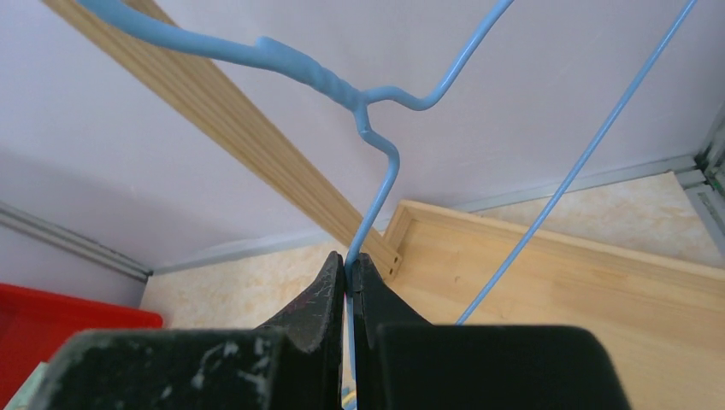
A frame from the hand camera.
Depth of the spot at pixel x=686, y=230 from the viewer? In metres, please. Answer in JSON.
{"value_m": 0.522}

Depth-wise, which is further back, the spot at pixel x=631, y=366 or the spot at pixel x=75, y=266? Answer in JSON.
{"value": "spot at pixel x=75, y=266"}

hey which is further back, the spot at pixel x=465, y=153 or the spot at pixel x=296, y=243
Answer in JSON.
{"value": "spot at pixel x=296, y=243"}

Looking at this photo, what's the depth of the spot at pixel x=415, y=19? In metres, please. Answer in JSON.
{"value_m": 0.418}

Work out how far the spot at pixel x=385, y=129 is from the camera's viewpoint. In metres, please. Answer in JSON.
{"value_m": 0.559}

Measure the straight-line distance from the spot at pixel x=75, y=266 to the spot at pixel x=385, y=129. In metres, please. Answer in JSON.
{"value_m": 0.758}

